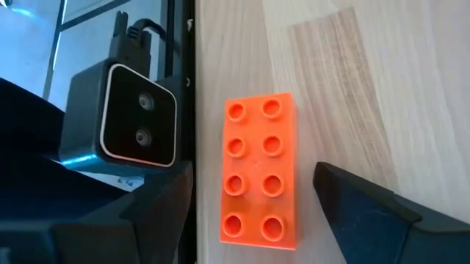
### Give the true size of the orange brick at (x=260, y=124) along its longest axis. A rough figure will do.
About 6 cm.

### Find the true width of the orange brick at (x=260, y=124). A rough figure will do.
About 3 cm.

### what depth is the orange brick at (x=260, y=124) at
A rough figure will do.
About 10 cm.

